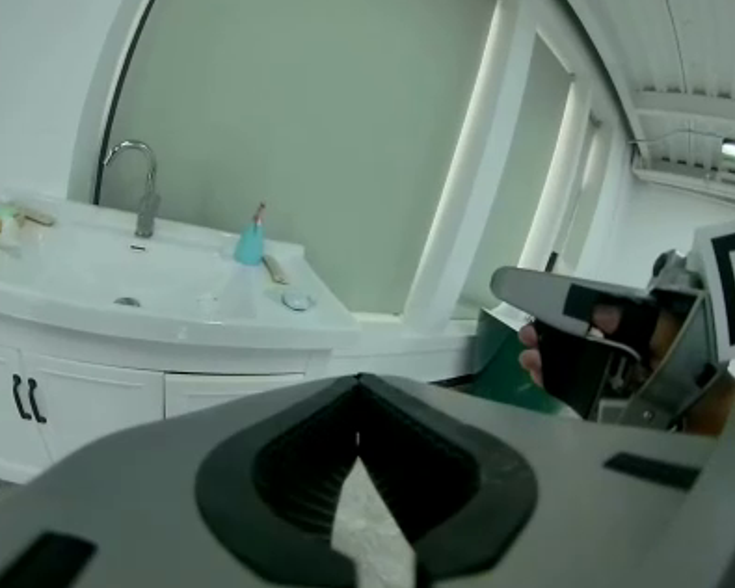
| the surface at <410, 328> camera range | 5.3 ft |
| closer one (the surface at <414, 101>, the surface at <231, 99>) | The surface at <231, 99> |
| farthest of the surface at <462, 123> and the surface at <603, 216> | The surface at <603, 216> |
